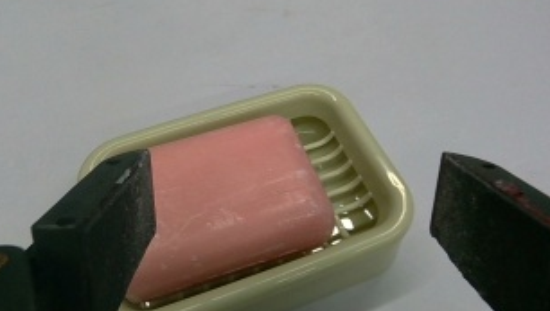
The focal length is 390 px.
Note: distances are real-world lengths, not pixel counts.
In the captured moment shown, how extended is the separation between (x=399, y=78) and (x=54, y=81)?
20.6 centimetres

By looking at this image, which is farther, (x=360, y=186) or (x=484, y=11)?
(x=484, y=11)

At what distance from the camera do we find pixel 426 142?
0.676ft

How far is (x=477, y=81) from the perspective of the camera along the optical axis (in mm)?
232

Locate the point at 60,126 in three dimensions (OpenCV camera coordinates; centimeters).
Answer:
(-11.9, -1.6, 20.9)

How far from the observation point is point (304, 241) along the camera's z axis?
138 mm

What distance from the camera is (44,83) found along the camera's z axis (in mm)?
227

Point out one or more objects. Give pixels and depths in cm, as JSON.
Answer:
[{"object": "cream soap dish", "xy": [387, 225], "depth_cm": 14.4}, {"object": "pink soap bar", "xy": [234, 202], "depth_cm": 13.5}]

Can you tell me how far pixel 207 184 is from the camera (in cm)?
13.8

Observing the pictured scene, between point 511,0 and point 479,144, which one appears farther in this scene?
point 511,0

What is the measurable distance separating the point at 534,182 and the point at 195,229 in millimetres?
166

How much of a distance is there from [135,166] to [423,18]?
24.0 cm

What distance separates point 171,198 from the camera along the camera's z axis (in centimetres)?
13.5

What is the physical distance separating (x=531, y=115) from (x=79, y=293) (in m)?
0.235

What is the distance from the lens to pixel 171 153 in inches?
5.71

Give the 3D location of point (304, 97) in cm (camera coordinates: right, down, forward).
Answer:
(1.3, -2.7, 18.1)

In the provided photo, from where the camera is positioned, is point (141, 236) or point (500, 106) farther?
point (500, 106)

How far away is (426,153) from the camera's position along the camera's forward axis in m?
0.202
